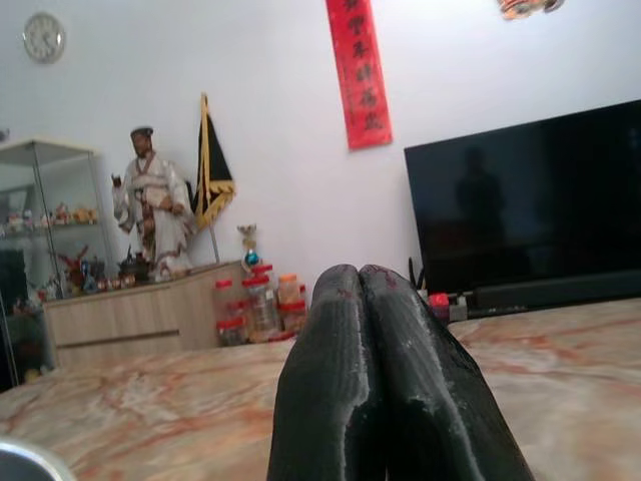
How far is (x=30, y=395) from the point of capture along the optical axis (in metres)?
0.93

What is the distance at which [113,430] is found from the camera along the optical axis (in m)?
0.64

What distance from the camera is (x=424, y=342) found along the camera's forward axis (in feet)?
0.22

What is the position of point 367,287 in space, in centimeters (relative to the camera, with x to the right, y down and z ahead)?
(1.0, 1.1, 8.6)

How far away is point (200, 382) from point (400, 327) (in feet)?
2.68

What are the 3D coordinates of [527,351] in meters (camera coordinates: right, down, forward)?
(0.342, 0.193, 0.667)

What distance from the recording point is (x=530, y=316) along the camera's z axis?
866 mm

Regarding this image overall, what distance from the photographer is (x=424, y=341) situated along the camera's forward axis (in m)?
0.07

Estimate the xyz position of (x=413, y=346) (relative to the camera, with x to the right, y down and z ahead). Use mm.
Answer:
(15, 18, 66)

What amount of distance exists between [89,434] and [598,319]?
3.019ft

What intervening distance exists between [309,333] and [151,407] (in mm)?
761

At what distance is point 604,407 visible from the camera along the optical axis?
462 mm

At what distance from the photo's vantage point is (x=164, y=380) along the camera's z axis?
33.65 inches

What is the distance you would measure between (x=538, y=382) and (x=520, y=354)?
0.11 m

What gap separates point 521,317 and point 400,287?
907mm

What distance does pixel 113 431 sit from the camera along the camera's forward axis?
25.17 inches

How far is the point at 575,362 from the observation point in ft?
1.94
